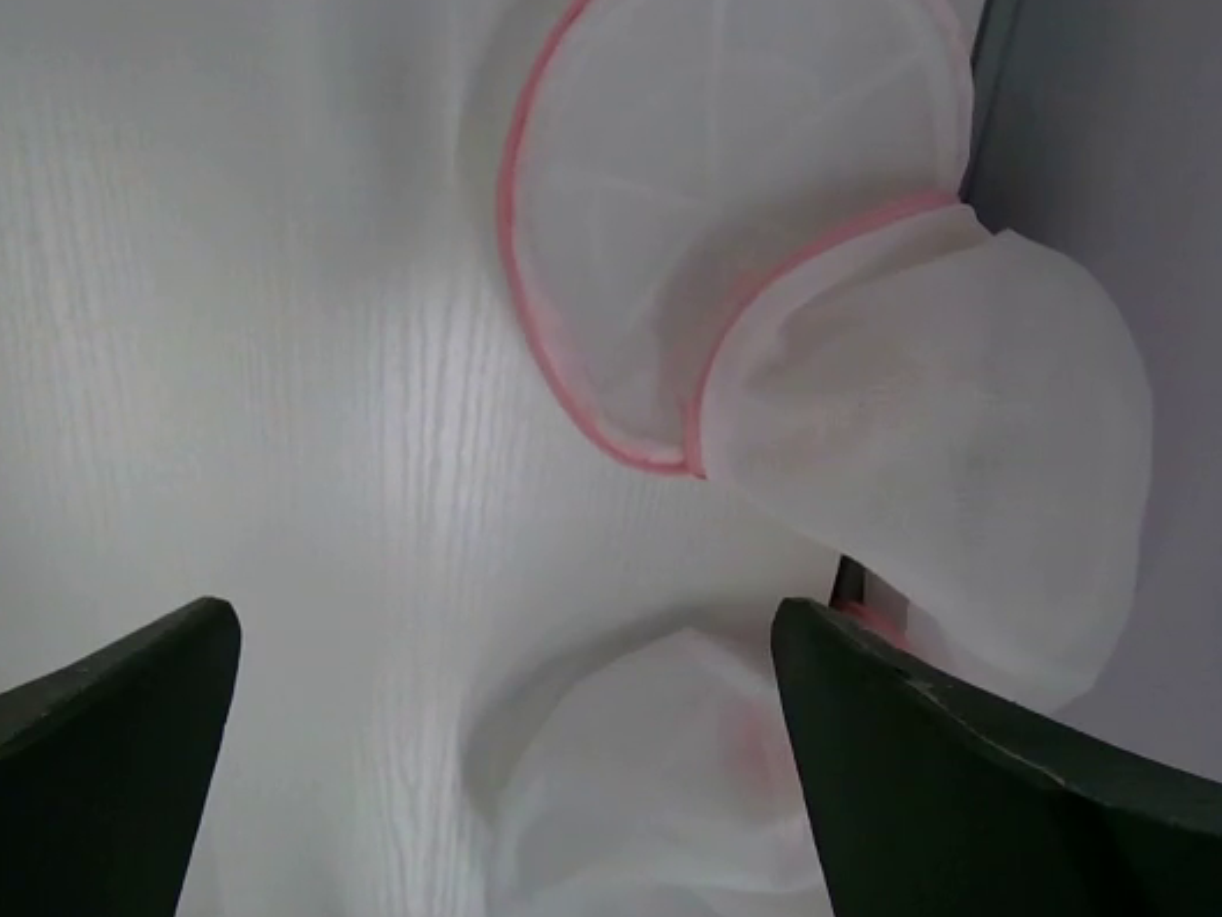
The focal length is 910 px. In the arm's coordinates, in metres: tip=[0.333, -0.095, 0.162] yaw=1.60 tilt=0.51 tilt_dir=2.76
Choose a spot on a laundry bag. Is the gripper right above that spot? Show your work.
Laundry bag: pixel (651, 853)
Going straight down, the gripper lands at: (401, 369)
Error right in the image ≈ 0.070 m
Error up in the image ≈ -0.150 m
Image right, in the arm's axes = (cos(yaw), sin(yaw)) = (cos(1.60), sin(1.60)) = (-0.029, 1.000)
Image up, in the arm's axes = (-sin(yaw), cos(yaw)) = (-1.000, -0.029)
Move = error right × image right + error up × image up = 0.070 × (-0.029, 1.000) + (-0.150) × (-1.000, -0.029) = (0.148, 0.074) m
New position = tip + move = (0.333, -0.095) + (0.148, 0.074) = (0.481, -0.021) m
Distance to move = √(0.148² + 0.074²) = 0.165 m
Lined up (within 0.02 m)? 0.165 ≥ 0.02, so no
